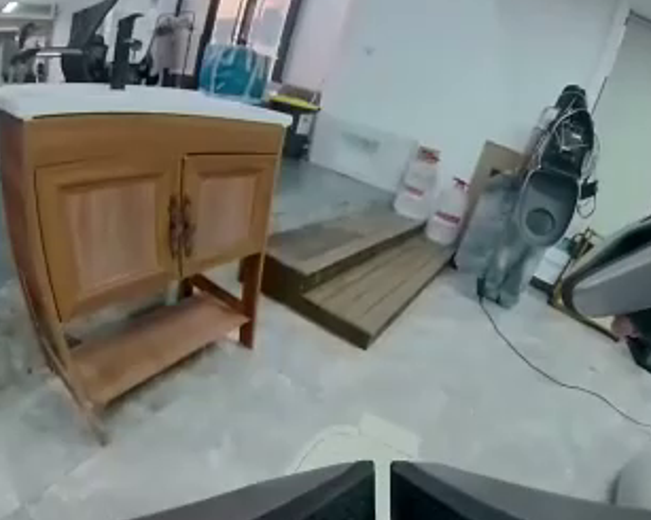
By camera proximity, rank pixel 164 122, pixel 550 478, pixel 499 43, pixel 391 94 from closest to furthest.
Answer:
pixel 164 122 → pixel 550 478 → pixel 499 43 → pixel 391 94

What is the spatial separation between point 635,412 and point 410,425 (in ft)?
4.59

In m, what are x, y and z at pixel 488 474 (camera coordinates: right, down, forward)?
(0.488, 0.657, 0.761)

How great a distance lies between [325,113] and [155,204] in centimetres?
285.8

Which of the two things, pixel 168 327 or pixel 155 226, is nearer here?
pixel 155 226

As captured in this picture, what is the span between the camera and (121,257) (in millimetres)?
595

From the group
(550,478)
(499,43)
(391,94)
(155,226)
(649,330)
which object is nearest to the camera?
(649,330)

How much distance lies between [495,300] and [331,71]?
2.62 meters

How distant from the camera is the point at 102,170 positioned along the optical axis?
0.50 m

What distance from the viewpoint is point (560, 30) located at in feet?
6.26

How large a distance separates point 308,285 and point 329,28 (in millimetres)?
3285

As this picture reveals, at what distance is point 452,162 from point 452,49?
0.99 meters

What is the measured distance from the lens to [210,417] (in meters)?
0.83

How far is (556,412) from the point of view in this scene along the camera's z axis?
1.05 m

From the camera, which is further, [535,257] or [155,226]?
[535,257]

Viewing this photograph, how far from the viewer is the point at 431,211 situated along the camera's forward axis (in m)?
2.54

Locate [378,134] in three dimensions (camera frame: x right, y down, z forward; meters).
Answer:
(0.454, -1.150, 2.847)

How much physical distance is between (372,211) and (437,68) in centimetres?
144.2

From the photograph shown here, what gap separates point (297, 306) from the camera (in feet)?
4.47

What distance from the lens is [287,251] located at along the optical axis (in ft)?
4.72

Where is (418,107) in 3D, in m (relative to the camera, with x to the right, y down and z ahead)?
(0.777, -1.371, 2.662)

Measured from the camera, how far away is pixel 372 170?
9.661ft

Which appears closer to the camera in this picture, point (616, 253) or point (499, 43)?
point (616, 253)
